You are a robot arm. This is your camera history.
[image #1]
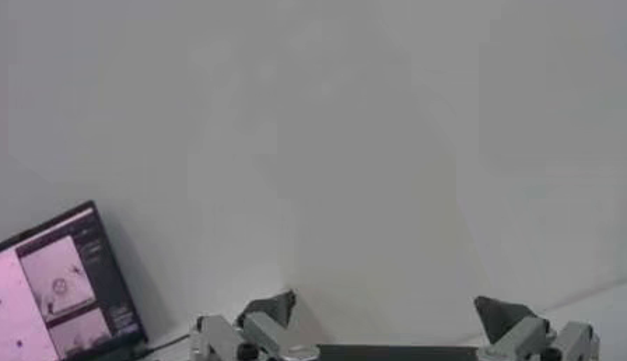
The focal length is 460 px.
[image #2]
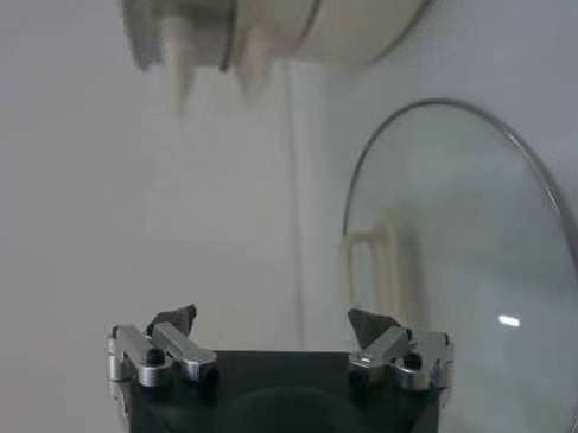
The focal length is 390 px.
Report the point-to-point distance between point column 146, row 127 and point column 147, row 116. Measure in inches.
About 0.7 inches apart.
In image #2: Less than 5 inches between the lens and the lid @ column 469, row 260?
No
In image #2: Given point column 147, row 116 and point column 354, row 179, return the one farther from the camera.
Point column 147, row 116 is the more distant one.
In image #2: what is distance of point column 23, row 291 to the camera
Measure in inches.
21.4 inches.
